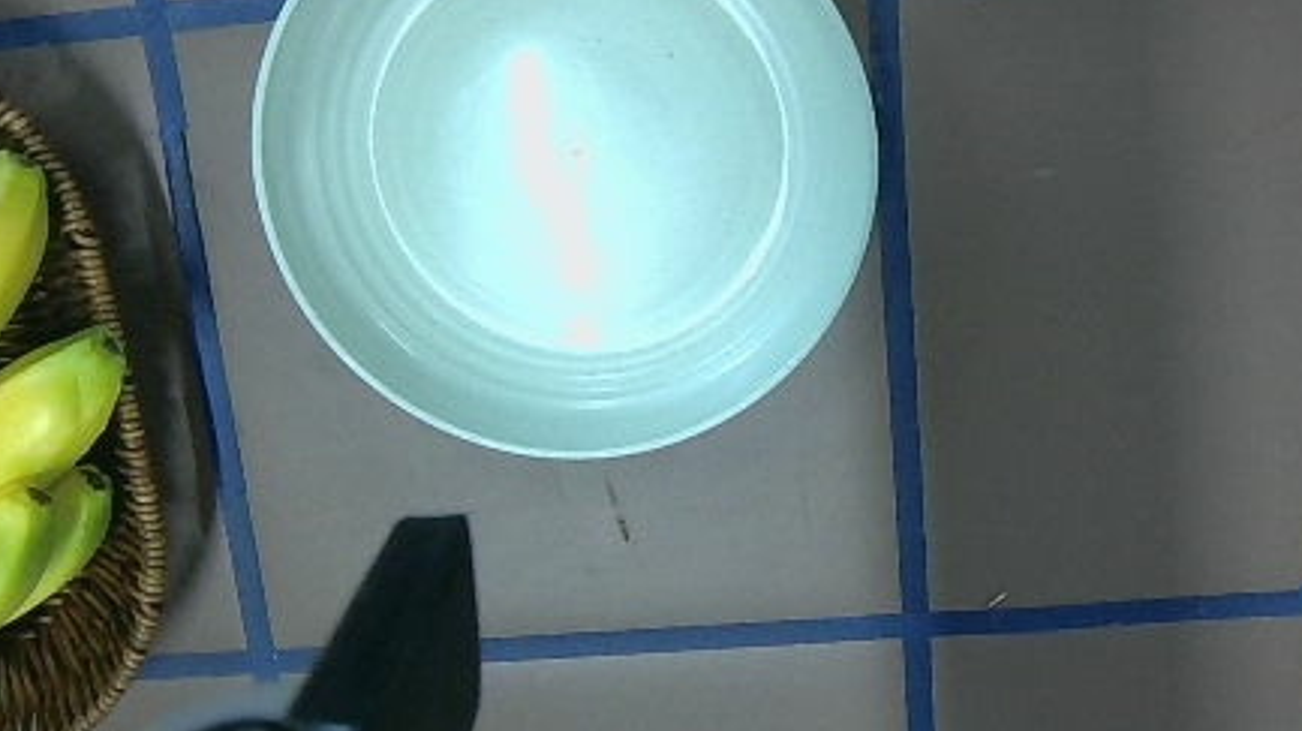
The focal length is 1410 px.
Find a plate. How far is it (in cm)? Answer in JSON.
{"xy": [566, 133], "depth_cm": 45.5}
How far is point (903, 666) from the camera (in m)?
0.506
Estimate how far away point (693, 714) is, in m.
0.512
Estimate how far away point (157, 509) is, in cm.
45.7
